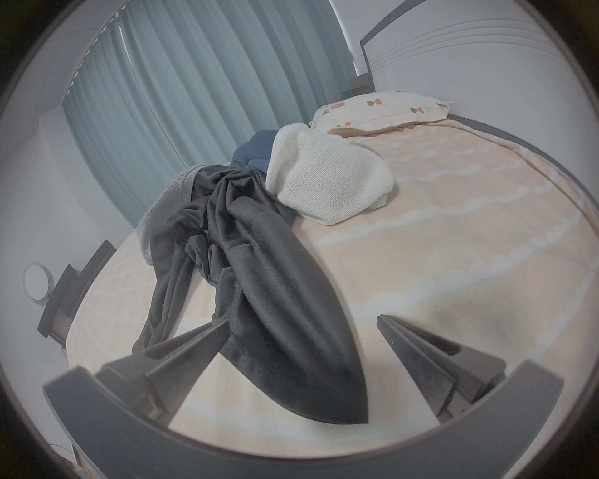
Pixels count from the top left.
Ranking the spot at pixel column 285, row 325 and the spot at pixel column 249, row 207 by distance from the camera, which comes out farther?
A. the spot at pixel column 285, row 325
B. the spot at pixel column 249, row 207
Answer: B
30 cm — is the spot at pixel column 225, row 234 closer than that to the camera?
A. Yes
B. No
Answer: A
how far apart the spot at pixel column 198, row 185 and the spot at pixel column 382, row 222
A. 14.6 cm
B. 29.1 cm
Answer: B
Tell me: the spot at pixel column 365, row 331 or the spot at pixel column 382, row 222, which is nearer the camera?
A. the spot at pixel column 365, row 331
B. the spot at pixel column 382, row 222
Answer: A
